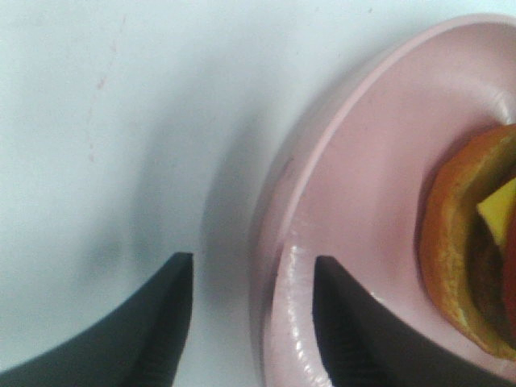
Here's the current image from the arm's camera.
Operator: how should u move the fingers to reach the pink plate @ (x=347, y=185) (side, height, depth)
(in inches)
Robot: 1.4 inches to the right, 0.5 inches up, 1.7 inches forward
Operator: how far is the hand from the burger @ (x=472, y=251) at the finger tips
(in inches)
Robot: Roughly 3.6 inches
